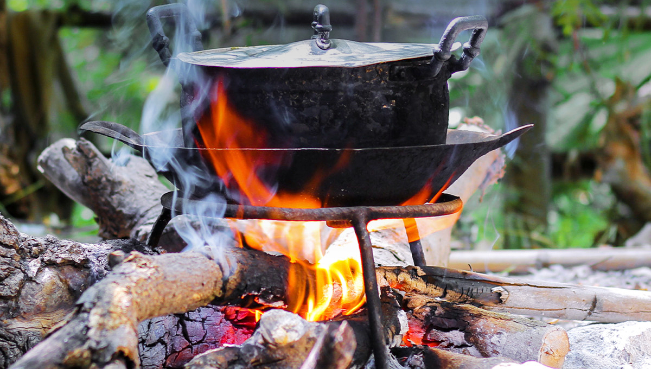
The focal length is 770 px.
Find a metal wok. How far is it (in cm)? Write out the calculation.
Position in the image: (341, 183)
Edge pixels: (81, 127), (530, 127)
Size in the image = 530 - 81 = 449 px
Real size ~ 43.0 cm
Distance from the camera = focal length * real size / size in the image = 770 * 43.0 / 449 = 73.7 cm
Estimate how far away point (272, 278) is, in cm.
77.8
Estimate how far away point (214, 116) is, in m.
0.751
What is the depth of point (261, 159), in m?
0.704
